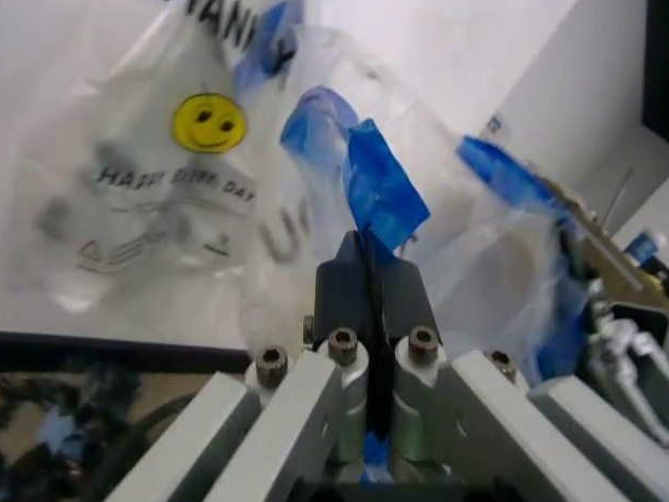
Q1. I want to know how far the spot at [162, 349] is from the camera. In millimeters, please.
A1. 572 millimeters

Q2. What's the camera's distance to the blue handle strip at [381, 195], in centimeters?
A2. 13.3 centimeters

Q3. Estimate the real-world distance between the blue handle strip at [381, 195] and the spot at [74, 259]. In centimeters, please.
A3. 32.7 centimeters

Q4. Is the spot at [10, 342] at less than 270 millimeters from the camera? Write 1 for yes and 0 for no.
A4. 0

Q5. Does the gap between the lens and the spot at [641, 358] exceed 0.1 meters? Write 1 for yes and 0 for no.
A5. 1

